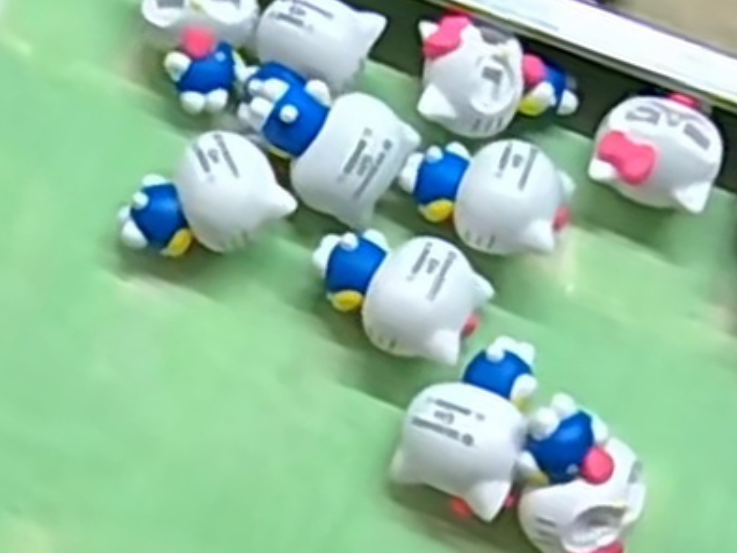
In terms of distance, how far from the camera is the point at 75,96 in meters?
0.30

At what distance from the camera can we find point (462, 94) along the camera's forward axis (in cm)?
28.5

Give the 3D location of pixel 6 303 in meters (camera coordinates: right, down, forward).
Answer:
(-0.076, 0.006, 0.280)

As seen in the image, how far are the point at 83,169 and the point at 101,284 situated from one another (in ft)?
0.09

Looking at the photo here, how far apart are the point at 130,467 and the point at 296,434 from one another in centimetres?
3.4

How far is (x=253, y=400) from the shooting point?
10.88 inches

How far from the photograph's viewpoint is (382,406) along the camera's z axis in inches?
10.91

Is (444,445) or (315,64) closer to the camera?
(444,445)

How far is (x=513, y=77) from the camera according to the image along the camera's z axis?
0.942ft

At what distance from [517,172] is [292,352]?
0.193 feet

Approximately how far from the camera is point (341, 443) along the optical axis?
0.899 feet

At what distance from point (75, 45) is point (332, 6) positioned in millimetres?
61

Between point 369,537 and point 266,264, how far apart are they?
0.06 meters

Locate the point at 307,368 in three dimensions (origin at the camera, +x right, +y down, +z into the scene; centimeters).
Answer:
(-1.3, 1.9, 27.9)

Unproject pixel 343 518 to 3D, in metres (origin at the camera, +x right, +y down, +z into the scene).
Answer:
(-0.005, 0.048, 0.269)

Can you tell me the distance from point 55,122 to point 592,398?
130 mm

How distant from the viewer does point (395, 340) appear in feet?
0.88

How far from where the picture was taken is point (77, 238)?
0.938 ft

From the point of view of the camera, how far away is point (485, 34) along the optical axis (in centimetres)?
29.0

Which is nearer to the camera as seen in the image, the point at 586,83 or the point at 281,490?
the point at 281,490
